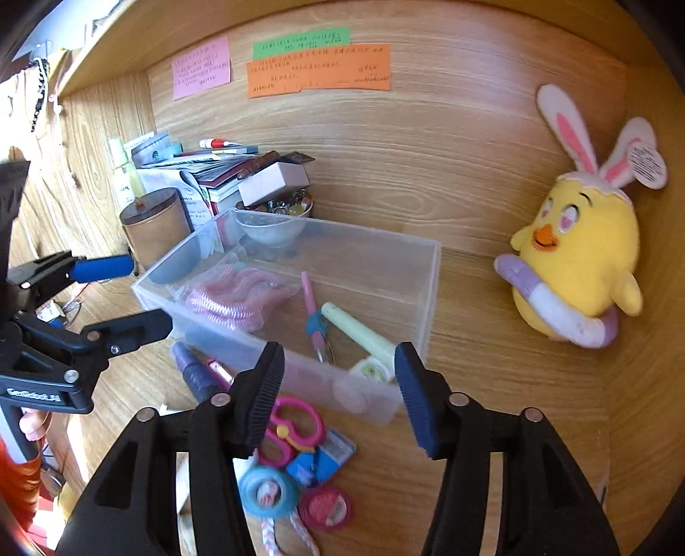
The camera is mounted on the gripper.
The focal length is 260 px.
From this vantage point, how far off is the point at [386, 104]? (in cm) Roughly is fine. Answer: 26 cm.
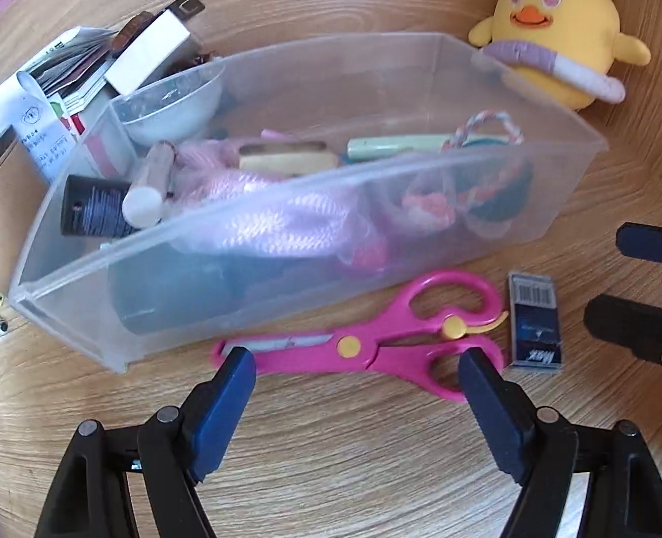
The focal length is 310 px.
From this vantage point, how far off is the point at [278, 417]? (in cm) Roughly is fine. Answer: 12 cm.
